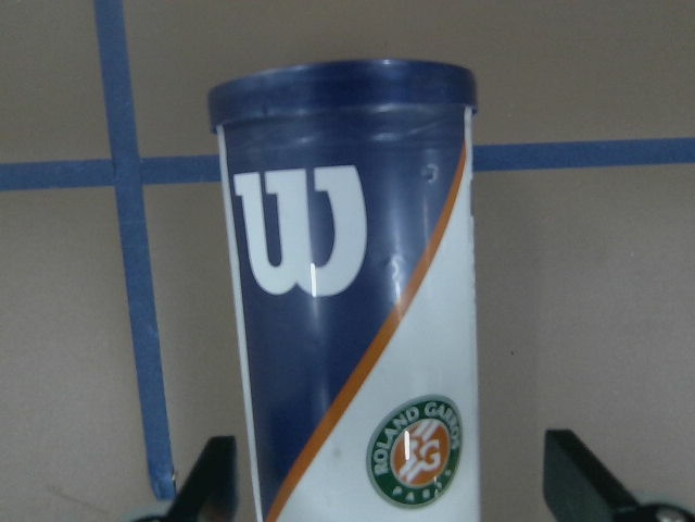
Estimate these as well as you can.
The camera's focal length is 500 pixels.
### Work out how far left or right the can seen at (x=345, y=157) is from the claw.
That's 1.3 centimetres left.

